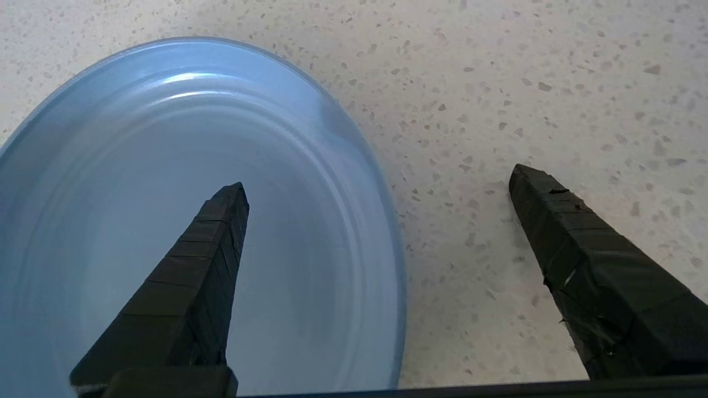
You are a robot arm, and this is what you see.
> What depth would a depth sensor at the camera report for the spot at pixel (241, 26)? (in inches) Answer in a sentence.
It's roughly 7.3 in from the lens.
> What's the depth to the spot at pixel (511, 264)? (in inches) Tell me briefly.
Somewhere near 5.2 in.
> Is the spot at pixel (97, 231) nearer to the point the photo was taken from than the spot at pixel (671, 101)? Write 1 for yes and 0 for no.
0
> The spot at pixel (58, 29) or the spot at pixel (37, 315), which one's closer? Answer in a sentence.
The spot at pixel (37, 315) is nearer the lens.
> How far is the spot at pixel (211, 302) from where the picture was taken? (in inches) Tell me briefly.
Looks like 3.3 in.
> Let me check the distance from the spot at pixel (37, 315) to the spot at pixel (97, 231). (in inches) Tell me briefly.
About 1.9 in apart.
